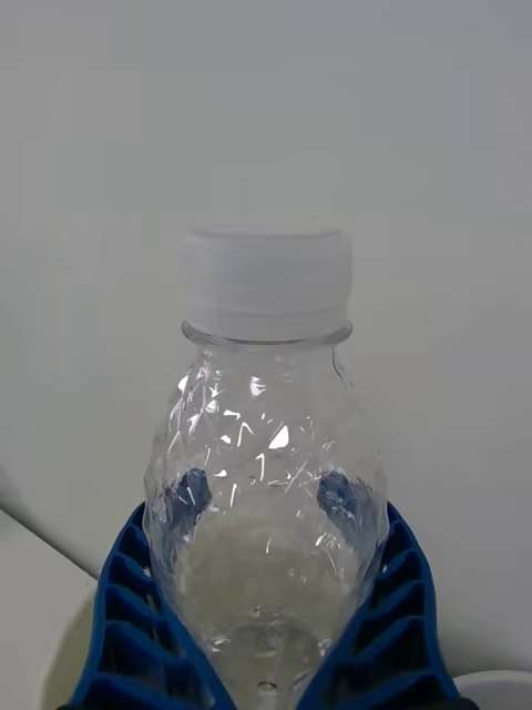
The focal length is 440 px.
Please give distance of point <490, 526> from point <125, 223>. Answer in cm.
About 30.8 cm
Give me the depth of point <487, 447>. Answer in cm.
About 22.5 cm
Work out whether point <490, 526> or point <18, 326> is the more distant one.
Point <18, 326>
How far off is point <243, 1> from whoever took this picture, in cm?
About 21.5 cm
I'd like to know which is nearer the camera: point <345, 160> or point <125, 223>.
Point <345, 160>
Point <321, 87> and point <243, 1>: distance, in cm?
About 6.0 cm
